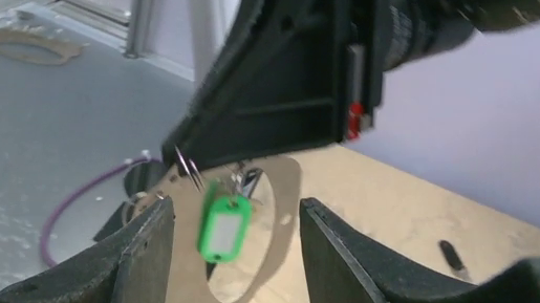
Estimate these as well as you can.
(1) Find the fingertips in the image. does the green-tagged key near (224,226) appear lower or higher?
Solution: lower
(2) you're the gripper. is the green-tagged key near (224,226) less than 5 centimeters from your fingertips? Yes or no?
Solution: no
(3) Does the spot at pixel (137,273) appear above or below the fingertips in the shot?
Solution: below
